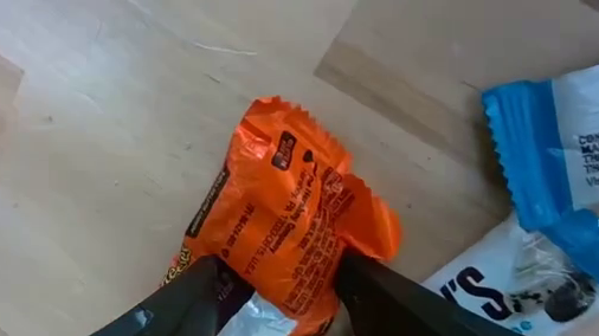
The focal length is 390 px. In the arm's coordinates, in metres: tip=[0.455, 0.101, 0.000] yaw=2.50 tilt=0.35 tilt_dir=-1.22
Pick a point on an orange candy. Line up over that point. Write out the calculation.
Orange candy: pixel (281, 242)
Spot straight below the gripper: (291, 277)
Offset right in the image: about -0.001 m
Offset up in the image: about 0.013 m
Image right, in the arm's axes = (cos(yaw), sin(yaw)) = (cos(2.50), sin(2.50)) = (-0.801, 0.598)
Image up, in the arm's axes = (-sin(yaw), cos(yaw)) = (-0.598, -0.801)
Move = offset right * image right + offset up * image up = -0.001 * (-0.801, 0.598) + 0.013 * (-0.598, -0.801) = (-0.007, -0.011) m
Goal = tip + move = (0.455, 0.101) + (-0.007, -0.011) = (0.448, 0.090) m
Distance to move = sqrt((-0.007)^2 + (-0.011)^2) = 0.013 m
Lined up before the move (within 0.02 m)? 0.013 < 0.02, so yes
